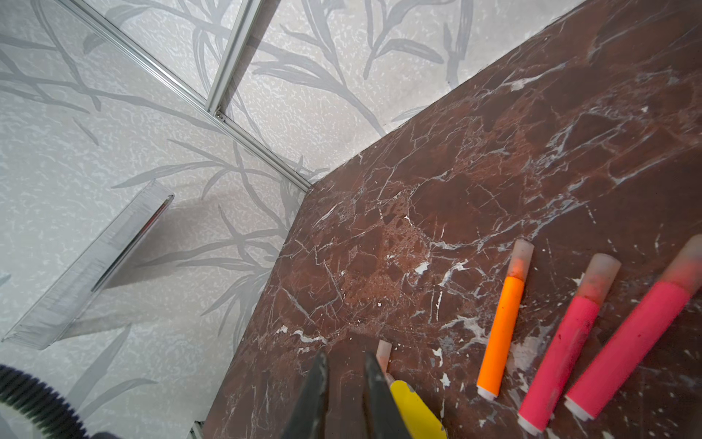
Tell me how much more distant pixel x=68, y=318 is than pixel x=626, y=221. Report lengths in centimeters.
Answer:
approx. 26.7cm
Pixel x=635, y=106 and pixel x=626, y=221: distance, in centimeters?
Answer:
approx. 12.0cm
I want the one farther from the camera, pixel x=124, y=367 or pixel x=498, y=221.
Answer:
pixel x=124, y=367
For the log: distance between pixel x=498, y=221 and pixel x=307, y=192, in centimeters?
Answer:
approx. 69.6cm
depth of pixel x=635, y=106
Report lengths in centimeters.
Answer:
approx. 23.4cm
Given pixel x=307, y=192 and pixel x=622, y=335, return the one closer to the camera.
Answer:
pixel x=622, y=335
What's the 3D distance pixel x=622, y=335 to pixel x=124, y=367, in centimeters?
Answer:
approx. 83.4cm
